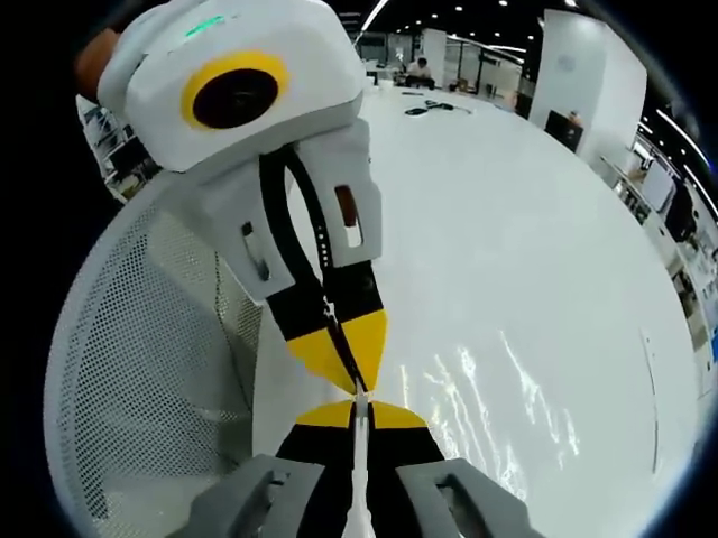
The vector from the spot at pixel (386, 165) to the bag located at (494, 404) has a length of 0.386 m.
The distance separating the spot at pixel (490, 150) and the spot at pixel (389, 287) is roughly 0.501 m.
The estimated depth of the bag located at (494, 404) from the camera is 0.164 m.
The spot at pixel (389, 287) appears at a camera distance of 0.232 m.
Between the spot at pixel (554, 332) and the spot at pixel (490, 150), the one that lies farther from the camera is the spot at pixel (490, 150).
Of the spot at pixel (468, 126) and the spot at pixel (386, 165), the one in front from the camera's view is the spot at pixel (386, 165).
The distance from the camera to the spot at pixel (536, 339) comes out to 0.193 m.
